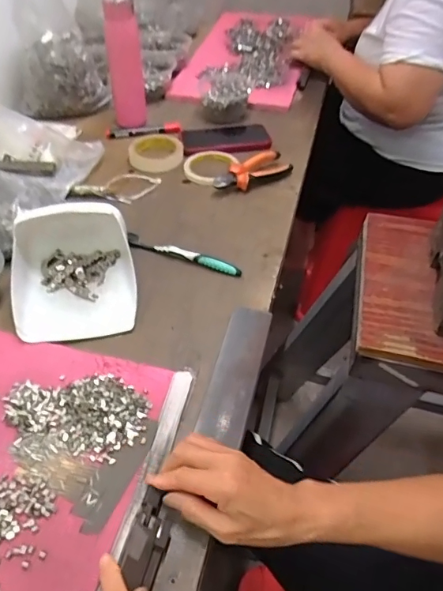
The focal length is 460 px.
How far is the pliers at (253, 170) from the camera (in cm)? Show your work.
Opposite edges: (216, 188), (289, 163)
Real span across the view ≈ 13.0 cm
Apparent span = √((289 − 216)² + (188 − 163)²) = 77 px
Depth = focal length × real span / apparent span = 460 × 13.0 / 77 = 77.7 cm
